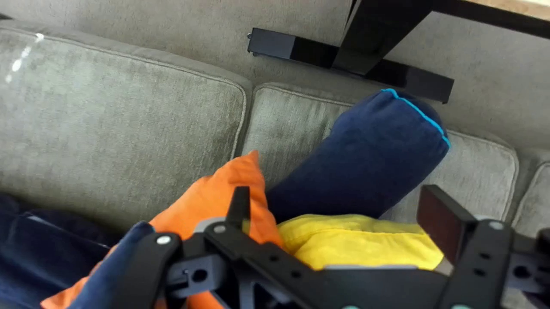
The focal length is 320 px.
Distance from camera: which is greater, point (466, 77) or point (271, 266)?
Between point (466, 77) and point (271, 266), the greater distance from the camera belongs to point (466, 77).
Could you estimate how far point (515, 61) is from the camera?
The camera sees point (515, 61) at a depth of 102.2 centimeters.
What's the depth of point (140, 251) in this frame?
Seen from the camera, point (140, 251) lies at a depth of 10.2 centimeters.
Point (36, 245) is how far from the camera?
Measured from the camera, point (36, 245) is 58.8 centimeters away.
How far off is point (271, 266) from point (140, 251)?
From point (140, 251) to point (271, 266) it is 4.5 centimeters.
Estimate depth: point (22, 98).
The camera depth at point (22, 98) is 67.7 centimeters.
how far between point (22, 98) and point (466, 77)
The vector from point (22, 98) to point (466, 77) has a length of 123.4 centimeters.
